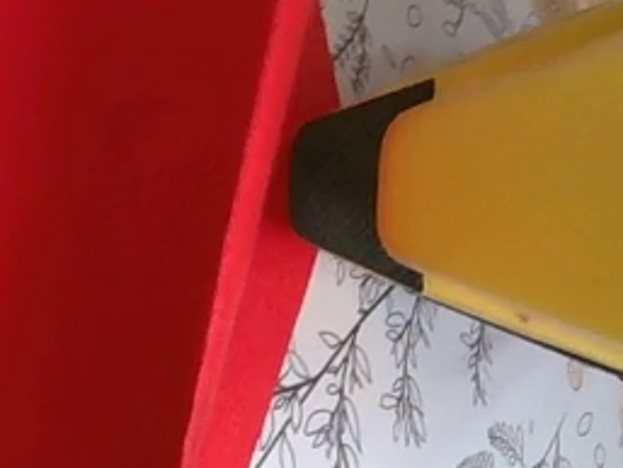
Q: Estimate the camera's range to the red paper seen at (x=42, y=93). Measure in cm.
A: 10
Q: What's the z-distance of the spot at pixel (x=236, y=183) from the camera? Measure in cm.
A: 11
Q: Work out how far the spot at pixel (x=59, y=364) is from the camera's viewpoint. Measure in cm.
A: 9
